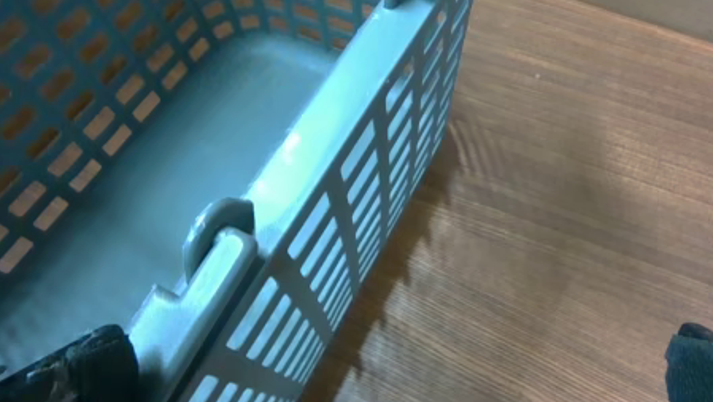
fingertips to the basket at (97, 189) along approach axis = 30 cm
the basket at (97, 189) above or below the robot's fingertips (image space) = above
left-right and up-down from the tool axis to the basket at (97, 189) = left 25 cm, down 12 cm
